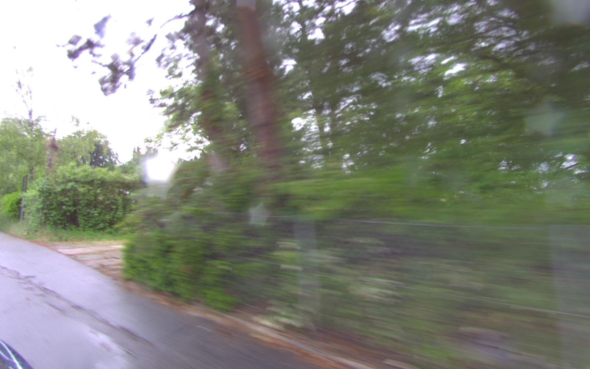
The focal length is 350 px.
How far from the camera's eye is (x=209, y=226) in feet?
15.8

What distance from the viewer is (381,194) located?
2847 millimetres

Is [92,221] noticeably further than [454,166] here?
Yes

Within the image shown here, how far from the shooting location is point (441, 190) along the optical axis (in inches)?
124

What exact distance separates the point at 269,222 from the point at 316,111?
139 cm

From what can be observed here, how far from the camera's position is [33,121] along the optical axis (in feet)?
63.6

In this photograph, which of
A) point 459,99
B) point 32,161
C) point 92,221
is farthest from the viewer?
point 32,161

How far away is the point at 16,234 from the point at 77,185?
153 inches

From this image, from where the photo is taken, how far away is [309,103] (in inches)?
106

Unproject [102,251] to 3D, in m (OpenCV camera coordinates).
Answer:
(-5.49, 1.86, 9.74)

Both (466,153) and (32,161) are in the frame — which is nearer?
(466,153)

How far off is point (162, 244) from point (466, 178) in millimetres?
11380

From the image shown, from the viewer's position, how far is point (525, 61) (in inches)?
93.0

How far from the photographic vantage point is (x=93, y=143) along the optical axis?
20826mm

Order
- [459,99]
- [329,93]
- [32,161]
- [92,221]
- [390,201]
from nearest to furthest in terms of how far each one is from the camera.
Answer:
1. [329,93]
2. [459,99]
3. [390,201]
4. [92,221]
5. [32,161]

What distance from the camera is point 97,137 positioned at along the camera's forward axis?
20.7 m

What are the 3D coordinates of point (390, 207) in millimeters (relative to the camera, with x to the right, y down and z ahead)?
(941, 221, 3423)

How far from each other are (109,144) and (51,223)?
9.66m

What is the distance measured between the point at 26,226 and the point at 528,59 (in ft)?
56.0

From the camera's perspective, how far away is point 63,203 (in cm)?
1304

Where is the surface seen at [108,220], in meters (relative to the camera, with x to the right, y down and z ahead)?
(-7.77, 1.46, 14.22)

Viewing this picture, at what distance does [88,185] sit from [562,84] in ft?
51.2
